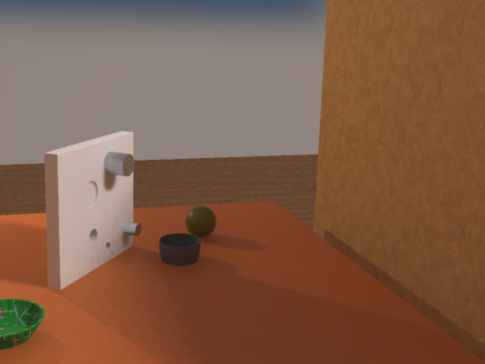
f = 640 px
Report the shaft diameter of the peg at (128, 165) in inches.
1.4
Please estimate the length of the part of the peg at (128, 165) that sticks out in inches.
1.3
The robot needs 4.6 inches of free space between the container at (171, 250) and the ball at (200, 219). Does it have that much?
no
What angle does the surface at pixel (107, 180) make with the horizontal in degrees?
90
